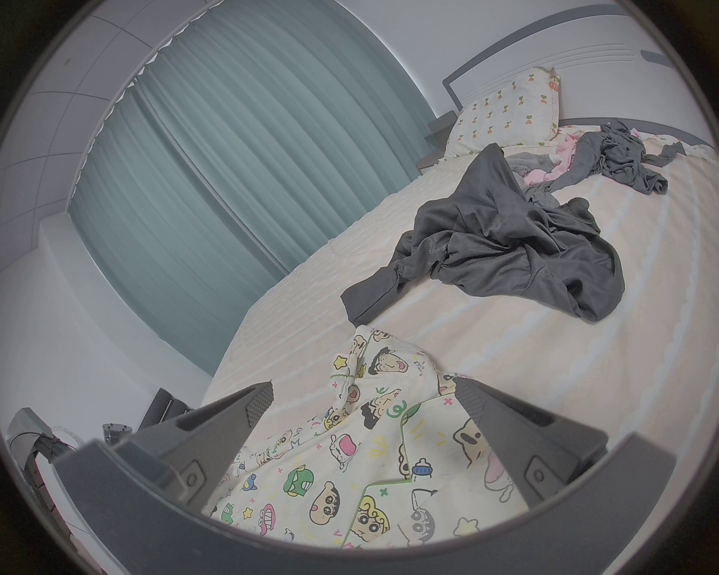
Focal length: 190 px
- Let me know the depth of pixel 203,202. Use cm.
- 113 cm
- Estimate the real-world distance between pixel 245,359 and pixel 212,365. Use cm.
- 186 cm
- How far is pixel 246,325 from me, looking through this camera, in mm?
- 971 mm
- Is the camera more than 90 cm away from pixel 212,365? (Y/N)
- Y
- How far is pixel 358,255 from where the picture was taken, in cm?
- 65 cm
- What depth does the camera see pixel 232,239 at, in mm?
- 1306 mm
